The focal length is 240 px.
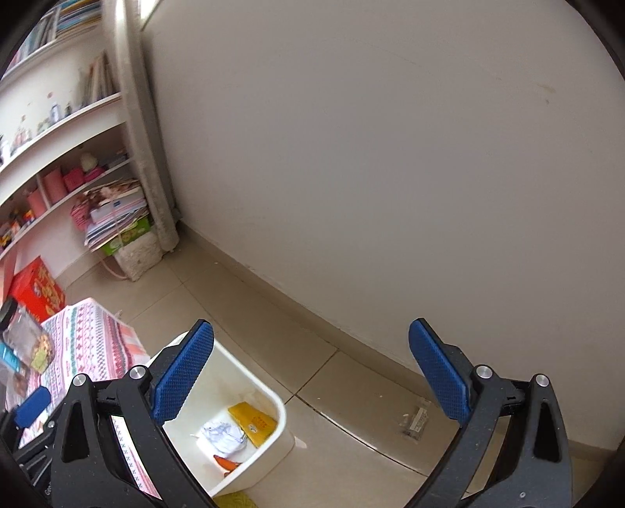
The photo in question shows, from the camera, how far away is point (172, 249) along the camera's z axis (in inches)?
38.44

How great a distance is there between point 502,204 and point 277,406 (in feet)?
1.141

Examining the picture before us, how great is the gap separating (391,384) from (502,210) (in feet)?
1.489

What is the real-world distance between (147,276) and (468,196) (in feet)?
3.588

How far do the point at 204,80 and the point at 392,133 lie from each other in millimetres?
462

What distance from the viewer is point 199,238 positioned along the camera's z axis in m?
0.918

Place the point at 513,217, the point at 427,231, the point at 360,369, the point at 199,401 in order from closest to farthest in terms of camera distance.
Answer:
the point at 513,217
the point at 427,231
the point at 199,401
the point at 360,369

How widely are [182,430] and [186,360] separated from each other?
19.32 inches

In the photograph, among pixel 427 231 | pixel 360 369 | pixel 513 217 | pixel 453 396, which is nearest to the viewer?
pixel 453 396

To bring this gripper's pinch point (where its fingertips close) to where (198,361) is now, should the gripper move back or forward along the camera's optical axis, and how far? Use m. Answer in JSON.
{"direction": "back", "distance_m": 0.042}

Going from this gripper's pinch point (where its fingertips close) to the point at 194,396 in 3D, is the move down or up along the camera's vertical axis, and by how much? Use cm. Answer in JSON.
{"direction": "down", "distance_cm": 23.8}

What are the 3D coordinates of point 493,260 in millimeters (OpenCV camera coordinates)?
(224, 6, 237)

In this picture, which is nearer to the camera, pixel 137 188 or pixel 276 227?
pixel 276 227

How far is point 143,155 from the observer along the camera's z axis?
2.216 feet

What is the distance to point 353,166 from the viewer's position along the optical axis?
1.021 ft

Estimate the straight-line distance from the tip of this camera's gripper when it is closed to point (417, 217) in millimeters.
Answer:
224

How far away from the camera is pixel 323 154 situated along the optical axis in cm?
33.3

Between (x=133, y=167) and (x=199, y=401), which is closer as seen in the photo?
(x=199, y=401)

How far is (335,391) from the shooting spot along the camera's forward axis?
1.612ft

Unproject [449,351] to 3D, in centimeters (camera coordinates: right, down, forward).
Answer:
(5.2, 3.6, 7.6)

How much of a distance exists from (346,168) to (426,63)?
18.5cm

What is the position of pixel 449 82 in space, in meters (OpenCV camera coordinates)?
(0.141, -0.178, 0.169)

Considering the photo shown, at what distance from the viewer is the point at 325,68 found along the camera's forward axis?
24.7 centimetres

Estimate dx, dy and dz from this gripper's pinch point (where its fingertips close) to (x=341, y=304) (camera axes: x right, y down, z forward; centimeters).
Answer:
(5.9, 6.6, 36.4)

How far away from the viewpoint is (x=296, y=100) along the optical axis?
30.6cm

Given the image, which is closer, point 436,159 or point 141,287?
point 436,159

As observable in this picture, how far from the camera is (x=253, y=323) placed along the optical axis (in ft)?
2.177
